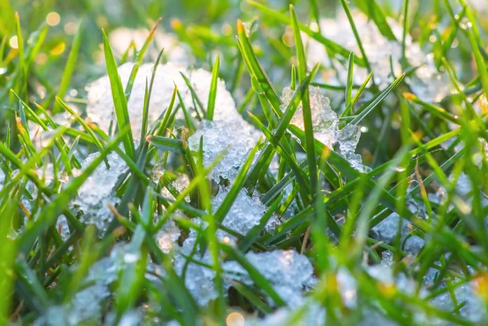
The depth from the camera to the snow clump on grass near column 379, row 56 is 32.8 centimeters.
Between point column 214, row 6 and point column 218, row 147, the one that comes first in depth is point column 218, row 147.
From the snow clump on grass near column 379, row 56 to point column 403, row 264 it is 9.5 centimeters.
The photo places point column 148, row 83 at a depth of 31.5 centimeters.
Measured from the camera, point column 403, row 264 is 25.3 centimeters away.
